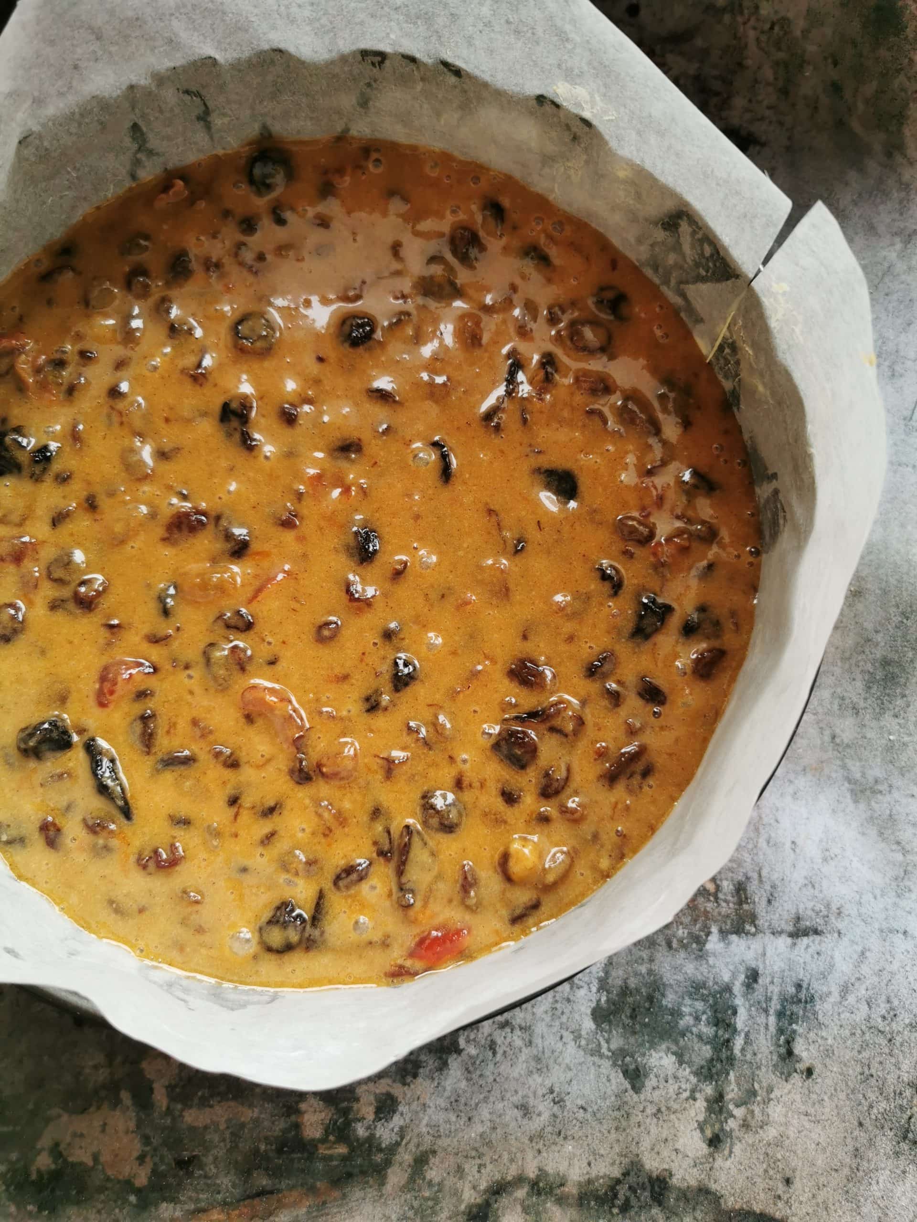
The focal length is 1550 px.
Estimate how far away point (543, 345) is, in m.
0.42
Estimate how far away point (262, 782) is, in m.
0.41
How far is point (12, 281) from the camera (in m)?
0.42
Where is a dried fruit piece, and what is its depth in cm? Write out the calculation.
Position in the image: (108, 775)
Endpoints: (92, 738), (130, 821)
Size in pixels = √((130 − 92)² + (821 − 738)²) = 91 px
True size ≈ 2.4 cm
Distance = focal length × true size / size in pixels = 1550 × 2.4 / 91 = 40.9 cm
